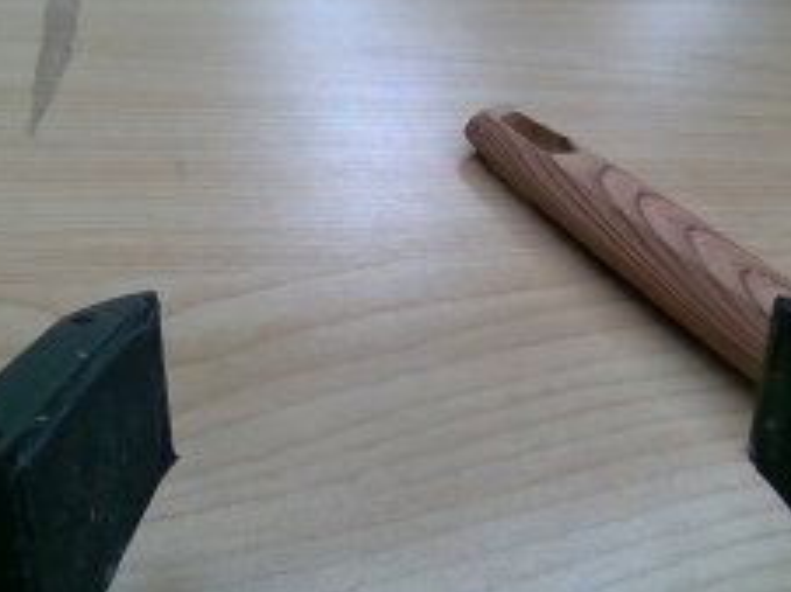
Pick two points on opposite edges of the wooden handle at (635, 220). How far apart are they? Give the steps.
True size ≈ 1.9 cm
Opposite edges: (603, 261), (658, 193)
Size in pixels = √((658 − 603)² + (261 − 193)²) = 87 px
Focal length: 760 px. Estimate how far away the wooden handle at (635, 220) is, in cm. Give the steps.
Distance = focal length × true size / size in pixels = 760 × 1.9 / 87 = 16.6 cm
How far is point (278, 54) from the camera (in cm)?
22.6
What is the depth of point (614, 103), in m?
0.23
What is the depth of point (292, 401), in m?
0.14
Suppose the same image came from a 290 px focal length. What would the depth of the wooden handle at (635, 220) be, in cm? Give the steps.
Distance = focal length × true size / size in pixels = 290 × 1.9 / 87 = 6.3 cm
